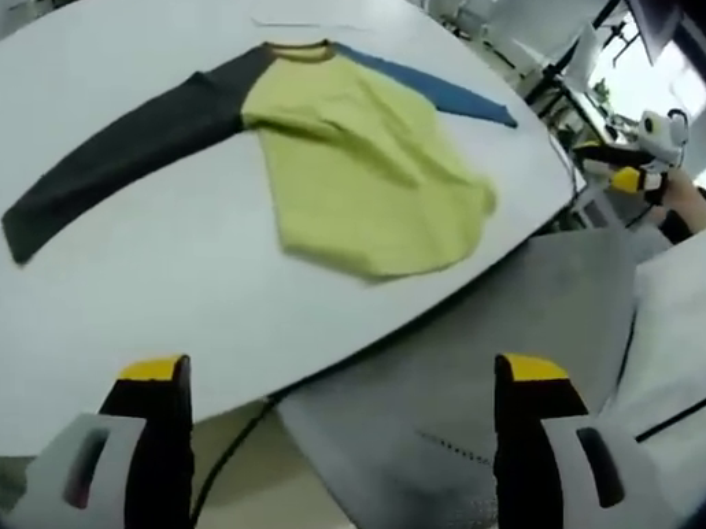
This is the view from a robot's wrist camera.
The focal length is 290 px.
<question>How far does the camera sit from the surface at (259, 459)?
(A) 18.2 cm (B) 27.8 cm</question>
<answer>(A) 18.2 cm</answer>
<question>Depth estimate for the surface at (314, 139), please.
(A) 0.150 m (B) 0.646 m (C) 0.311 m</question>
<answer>(C) 0.311 m</answer>
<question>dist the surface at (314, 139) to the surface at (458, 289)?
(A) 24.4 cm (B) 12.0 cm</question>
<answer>(A) 24.4 cm</answer>
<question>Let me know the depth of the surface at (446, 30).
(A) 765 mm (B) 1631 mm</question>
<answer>(A) 765 mm</answer>
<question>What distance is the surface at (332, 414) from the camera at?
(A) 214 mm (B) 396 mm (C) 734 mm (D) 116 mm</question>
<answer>(A) 214 mm</answer>
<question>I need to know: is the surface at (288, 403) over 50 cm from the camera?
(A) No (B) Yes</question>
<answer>(A) No</answer>
